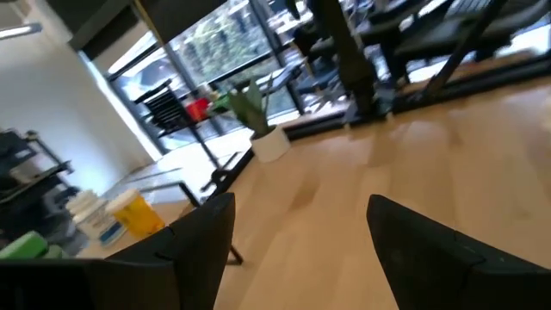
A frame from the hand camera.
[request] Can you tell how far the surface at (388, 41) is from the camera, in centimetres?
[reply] approx. 55.4 cm
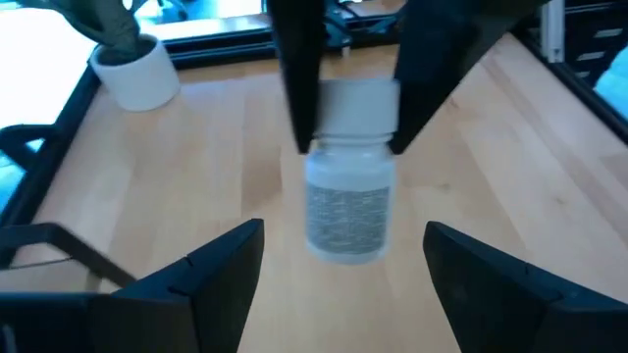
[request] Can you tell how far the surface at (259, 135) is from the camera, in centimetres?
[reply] approx. 44.2 cm
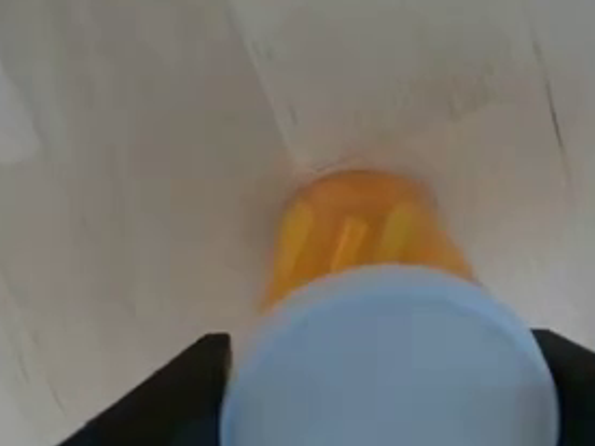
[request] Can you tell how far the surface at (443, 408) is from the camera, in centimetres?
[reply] approx. 8.8 cm
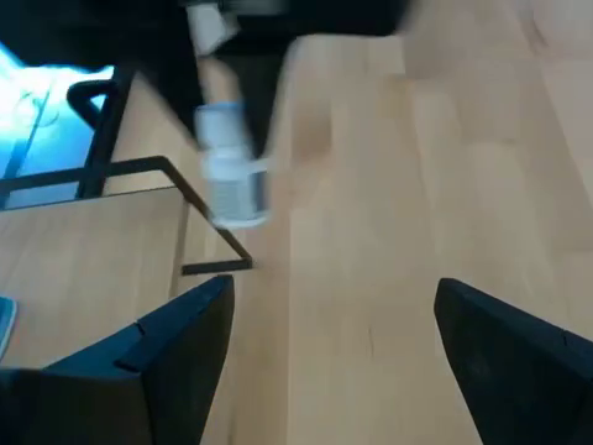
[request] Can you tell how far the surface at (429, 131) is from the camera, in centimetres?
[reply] approx. 44.8 cm
